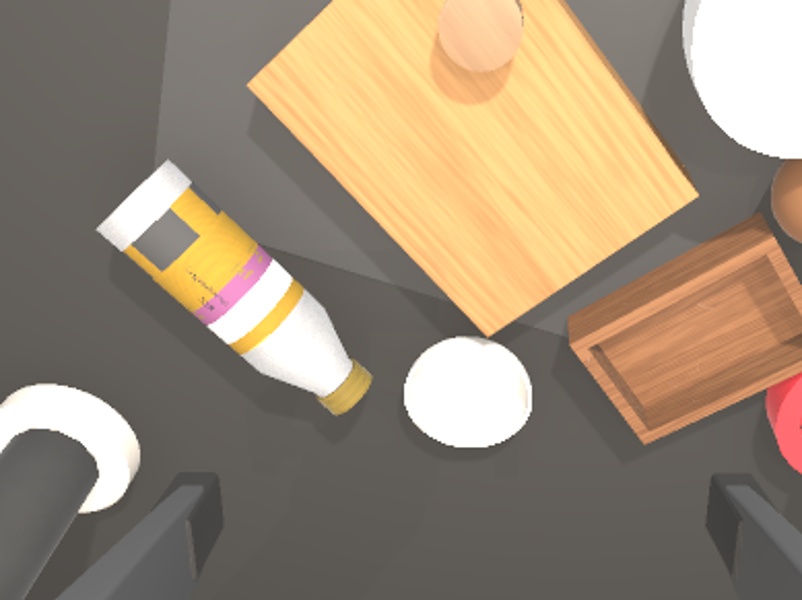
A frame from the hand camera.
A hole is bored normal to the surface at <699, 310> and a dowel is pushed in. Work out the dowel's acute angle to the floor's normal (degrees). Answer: 0°.
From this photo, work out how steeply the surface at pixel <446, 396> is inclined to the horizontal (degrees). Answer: 0°.
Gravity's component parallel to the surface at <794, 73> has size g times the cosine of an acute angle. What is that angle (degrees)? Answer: 90°.
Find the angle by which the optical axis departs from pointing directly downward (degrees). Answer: 31°.
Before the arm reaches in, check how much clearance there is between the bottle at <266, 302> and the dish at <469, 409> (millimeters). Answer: 19 millimeters.
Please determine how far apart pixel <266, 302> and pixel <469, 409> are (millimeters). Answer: 139 millimeters.
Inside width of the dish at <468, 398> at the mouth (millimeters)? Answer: 68 millimeters.
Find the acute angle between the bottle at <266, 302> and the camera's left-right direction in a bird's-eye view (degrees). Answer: 47°.
